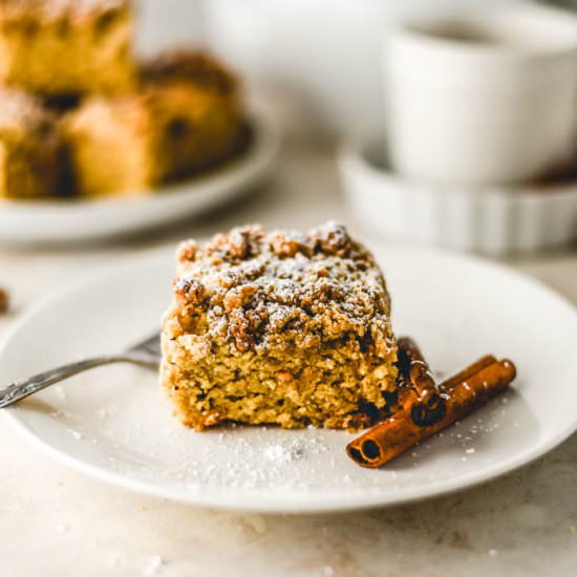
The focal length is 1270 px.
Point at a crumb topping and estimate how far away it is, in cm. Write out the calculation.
Pixel: (282, 290)
Opposite edges: (175, 281), (387, 298)
Span in the image = √((387 - 175)² + (298 - 281)²) = 213 px
Physical span ≈ 5.9 cm
Distance = focal length × physical span / span in the image = 1270 × 5.9 / 213 = 35.2 cm
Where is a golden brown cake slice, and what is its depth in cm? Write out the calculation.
Pixel: (279, 332)
Opposite edges: (164, 329), (392, 334)
Span in the image = √((392 - 164)² + (334 - 329)²) = 228 px
Physical span ≈ 6.3 cm
Distance = focal length × physical span / span in the image = 1270 × 6.3 / 228 = 35.1 cm
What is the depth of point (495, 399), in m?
0.357
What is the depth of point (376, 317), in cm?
35.1
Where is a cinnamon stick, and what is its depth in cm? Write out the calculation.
Pixel: (455, 409)
Opposite edges: (353, 460), (514, 365)
Span in the image = √((514 - 353)² + (460 - 365)²) = 187 px
Physical span ≈ 5.1 cm
Distance = focal length × physical span / span in the image = 1270 × 5.1 / 187 = 34.6 cm
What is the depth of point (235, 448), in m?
0.343
